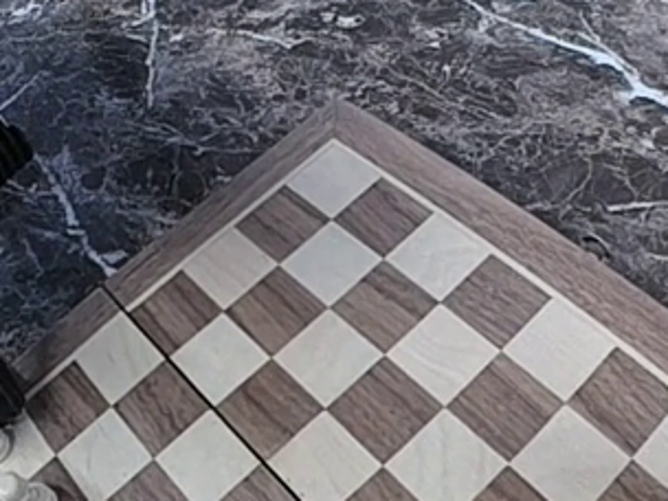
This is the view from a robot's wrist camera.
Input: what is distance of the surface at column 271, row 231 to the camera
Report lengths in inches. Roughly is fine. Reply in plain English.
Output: Maybe 12 in.
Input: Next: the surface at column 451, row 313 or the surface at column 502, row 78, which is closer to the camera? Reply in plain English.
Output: Pretty sure it's the surface at column 451, row 313.
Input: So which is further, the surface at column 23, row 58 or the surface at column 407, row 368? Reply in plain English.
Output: The surface at column 23, row 58 lies farther out.
